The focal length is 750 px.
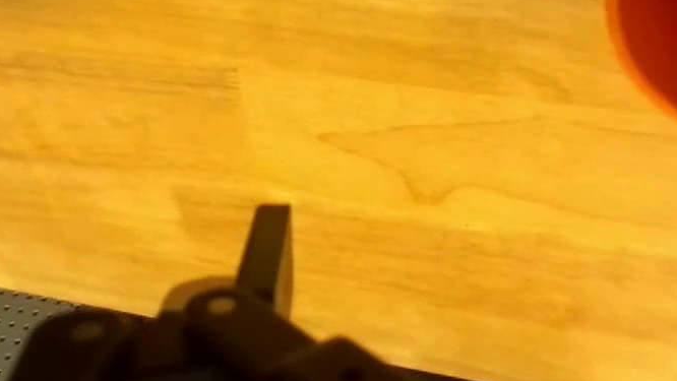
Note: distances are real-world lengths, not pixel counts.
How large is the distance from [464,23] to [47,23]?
18.5 centimetres

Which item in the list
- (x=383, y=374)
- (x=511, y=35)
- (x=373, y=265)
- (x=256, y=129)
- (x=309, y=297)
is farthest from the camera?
(x=309, y=297)

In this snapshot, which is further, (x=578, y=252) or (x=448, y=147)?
(x=578, y=252)

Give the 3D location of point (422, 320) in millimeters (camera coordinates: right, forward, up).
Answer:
(48, 425, -73)

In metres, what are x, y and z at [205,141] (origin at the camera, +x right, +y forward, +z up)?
(-0.064, 0.362, 0.024)

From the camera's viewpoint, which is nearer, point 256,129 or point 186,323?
point 186,323

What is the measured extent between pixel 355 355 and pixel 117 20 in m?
0.260

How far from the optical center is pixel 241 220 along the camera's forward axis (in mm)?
400

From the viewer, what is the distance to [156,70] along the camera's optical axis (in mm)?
335

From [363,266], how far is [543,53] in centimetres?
16.8

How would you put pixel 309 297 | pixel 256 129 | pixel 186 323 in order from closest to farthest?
1. pixel 186 323
2. pixel 256 129
3. pixel 309 297

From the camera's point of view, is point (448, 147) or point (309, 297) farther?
point (309, 297)

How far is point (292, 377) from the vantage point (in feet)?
0.302

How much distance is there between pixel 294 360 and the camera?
0.095 meters

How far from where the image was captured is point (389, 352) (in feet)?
1.495

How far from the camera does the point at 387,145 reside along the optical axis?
1.089 feet

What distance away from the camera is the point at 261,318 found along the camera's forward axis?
0.113 metres

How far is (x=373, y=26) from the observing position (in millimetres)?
286

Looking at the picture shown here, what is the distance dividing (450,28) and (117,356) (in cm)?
20.5

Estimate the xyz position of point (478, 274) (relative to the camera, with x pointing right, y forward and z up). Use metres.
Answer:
(0.071, 0.382, -0.043)

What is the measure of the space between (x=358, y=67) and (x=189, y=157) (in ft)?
0.374

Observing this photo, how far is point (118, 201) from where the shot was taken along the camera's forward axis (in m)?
0.416

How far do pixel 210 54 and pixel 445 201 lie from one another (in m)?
0.126
